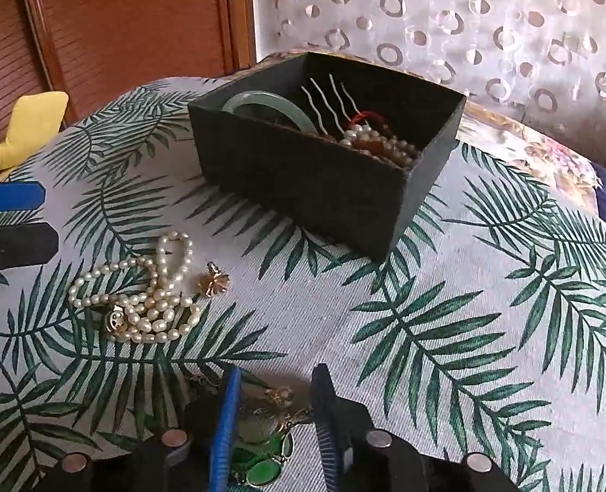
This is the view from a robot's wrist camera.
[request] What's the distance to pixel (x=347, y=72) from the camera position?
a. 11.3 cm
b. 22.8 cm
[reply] b.
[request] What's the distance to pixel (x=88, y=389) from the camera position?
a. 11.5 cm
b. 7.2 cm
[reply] a.
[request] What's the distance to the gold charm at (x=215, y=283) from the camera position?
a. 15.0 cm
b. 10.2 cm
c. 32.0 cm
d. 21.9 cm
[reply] a.
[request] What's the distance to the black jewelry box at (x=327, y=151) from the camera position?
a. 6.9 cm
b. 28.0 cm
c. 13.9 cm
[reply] c.
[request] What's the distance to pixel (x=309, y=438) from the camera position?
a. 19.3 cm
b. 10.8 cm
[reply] b.
